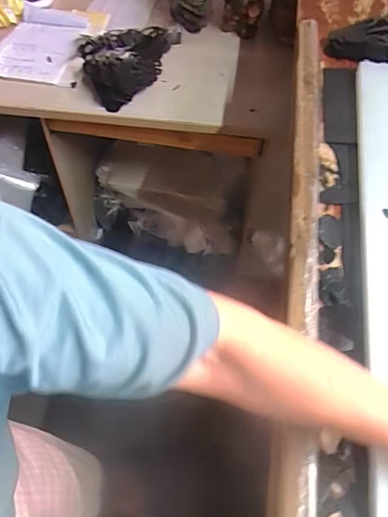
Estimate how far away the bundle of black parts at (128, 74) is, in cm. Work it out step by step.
Endpoints: (79, 41), (180, 41)
Real size ~ 26.2 cm
Size in pixels = 180 - 79 = 101 px
Focal length ~ 410 px
Distance = focal length * real size / size in pixels = 410 * 26.2 / 101 = 106.4 cm
